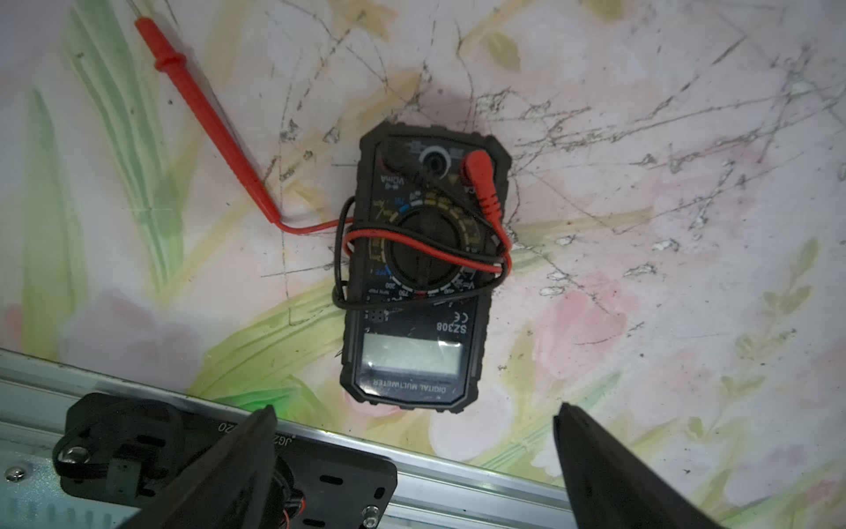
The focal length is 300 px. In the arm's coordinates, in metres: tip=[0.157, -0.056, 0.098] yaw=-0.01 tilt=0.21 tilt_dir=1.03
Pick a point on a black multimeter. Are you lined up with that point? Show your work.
Black multimeter: pixel (421, 270)
Going straight down, the gripper lands at: (408, 349)
Error right in the image: about 0.007 m
Error up in the image: about 0.034 m
Image right, in the arm's axes = (cos(yaw), sin(yaw)) = (cos(-0.01), sin(-0.01)) = (1.000, -0.010)
Image up, in the arm's axes = (-sin(yaw), cos(yaw)) = (0.010, 1.000)
Move = error right * image right + error up * image up = 0.007 * (1.000, -0.010) + 0.034 * (0.010, 1.000) = (0.007, 0.034) m
Goal = tip + move = (0.157, -0.056) + (0.007, 0.034) = (0.164, -0.022) m
Distance to move = sqrt(0.007^2 + 0.034^2) = 0.035 m
Lined up (within 0.02 m)? 0.035 >= 0.02, so no
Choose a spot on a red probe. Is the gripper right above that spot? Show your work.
Red probe: pixel (205, 115)
Going straight down, the gripper lands at: (408, 349)
Error right in the image: about -0.087 m
Error up in the image: about 0.095 m
Image right, in the arm's axes = (cos(yaw), sin(yaw)) = (cos(-0.01), sin(-0.01)) = (1.000, -0.010)
Image up, in the arm's axes = (-sin(yaw), cos(yaw)) = (0.010, 1.000)
Move = error right * image right + error up * image up = -0.087 * (1.000, -0.010) + 0.095 * (0.010, 1.000) = (-0.086, 0.096) m
Goal = tip + move = (0.157, -0.056) + (-0.086, 0.096) = (0.071, 0.040) m
Distance to move = sqrt((-0.086)^2 + 0.096^2) = 0.129 m
Lined up (within 0.02 m)? 0.129 >= 0.02, so no
